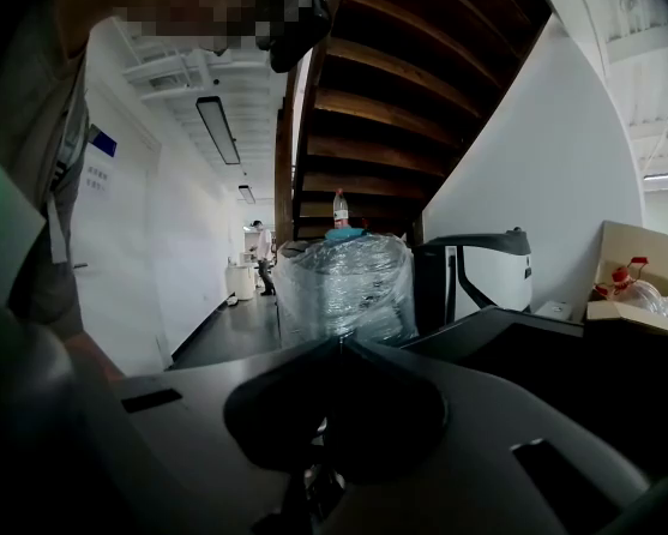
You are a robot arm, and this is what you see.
Depth reading at the point at [199, 259] (centimeters)? Round it. Just the number. -> 244
What depth would a depth sensor at the camera report for the point at [339, 139] (centimeters)? Round it. Just the number. -> 100
In this picture, how far from the camera is the point at [200, 133] (centimeters)? Round it. Just the number. -> 172
Depth of the point at [464, 330] from the viewer (centimeters)? Round it. Just the number. -> 34
The point at [485, 128] or the point at [256, 317], farther from camera? -> point at [256, 317]
